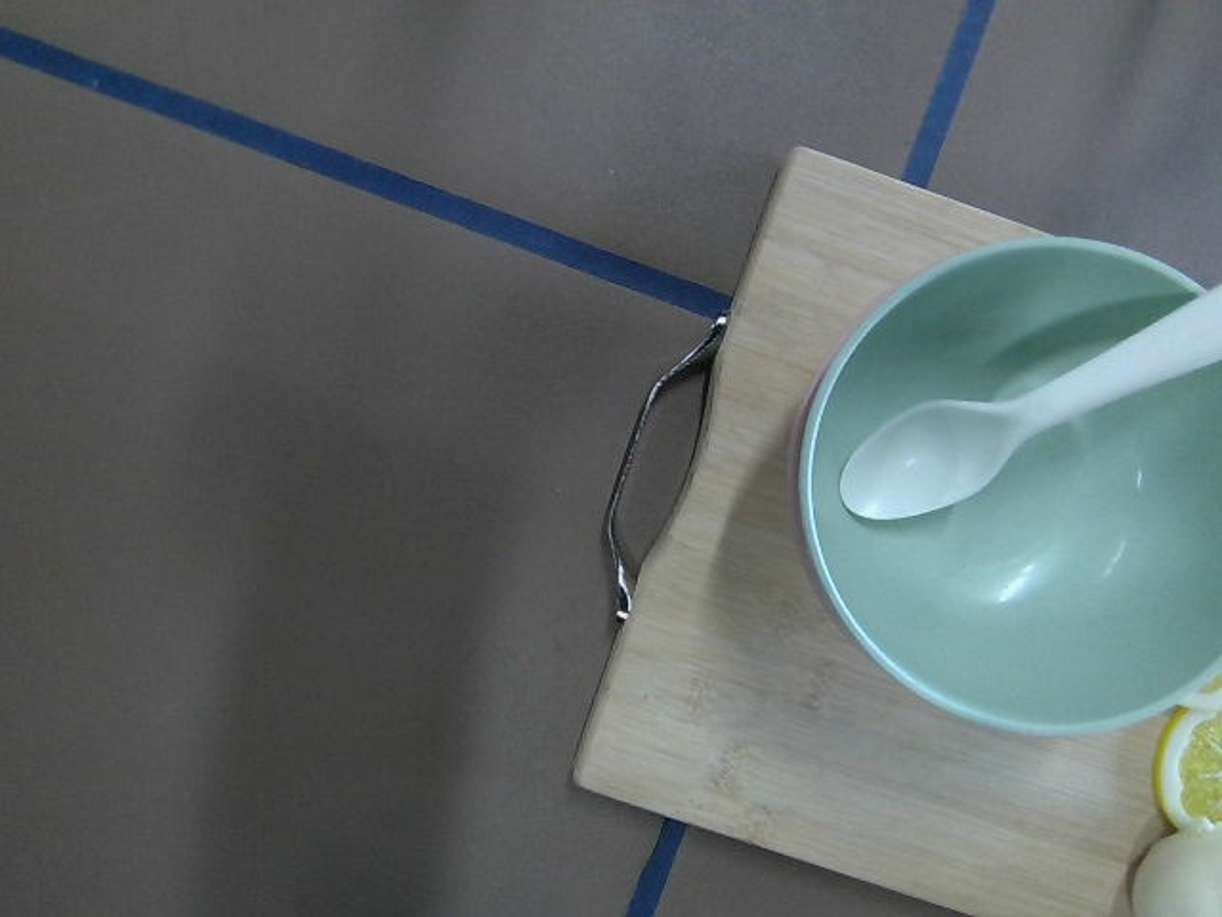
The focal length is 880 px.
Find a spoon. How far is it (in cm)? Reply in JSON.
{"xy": [940, 449], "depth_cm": 27.6}
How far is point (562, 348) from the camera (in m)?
0.317
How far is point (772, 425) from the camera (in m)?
0.309
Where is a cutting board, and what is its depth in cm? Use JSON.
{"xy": [745, 721], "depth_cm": 31.4}
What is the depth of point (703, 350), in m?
0.318
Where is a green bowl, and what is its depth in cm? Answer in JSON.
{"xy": [1051, 606], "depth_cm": 28.1}
